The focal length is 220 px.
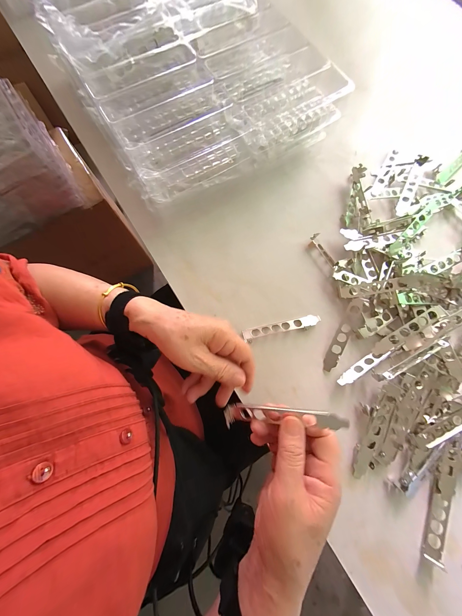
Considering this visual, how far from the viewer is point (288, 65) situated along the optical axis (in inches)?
13.84

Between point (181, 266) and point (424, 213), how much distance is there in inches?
15.71

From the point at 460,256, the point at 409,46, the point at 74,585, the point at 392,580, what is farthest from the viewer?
the point at 409,46

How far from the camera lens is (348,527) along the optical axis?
0.905 feet

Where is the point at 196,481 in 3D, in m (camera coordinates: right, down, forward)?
(-0.048, 0.246, 0.312)

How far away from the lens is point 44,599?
0.422 feet

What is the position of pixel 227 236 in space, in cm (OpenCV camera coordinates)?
(-0.5, -12.0, 37.1)

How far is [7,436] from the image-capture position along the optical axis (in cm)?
15.5

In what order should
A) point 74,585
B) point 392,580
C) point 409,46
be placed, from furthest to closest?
point 409,46 > point 392,580 > point 74,585

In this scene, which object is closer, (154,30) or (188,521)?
(188,521)

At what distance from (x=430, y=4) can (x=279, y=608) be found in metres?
1.054

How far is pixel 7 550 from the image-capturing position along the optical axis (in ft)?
0.430

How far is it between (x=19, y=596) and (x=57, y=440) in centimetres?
7.8

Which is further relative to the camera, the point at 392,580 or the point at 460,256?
the point at 460,256

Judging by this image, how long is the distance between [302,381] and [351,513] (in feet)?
0.545

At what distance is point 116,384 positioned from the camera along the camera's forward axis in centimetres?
23.1

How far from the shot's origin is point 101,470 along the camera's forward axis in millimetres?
184

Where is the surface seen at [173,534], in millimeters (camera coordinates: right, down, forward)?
(-68, 268, 260)

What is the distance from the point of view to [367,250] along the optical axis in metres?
0.362

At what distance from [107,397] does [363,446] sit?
32.4 centimetres

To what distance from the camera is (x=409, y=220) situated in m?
0.349

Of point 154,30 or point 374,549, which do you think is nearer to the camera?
point 374,549

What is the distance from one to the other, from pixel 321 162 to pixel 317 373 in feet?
1.239
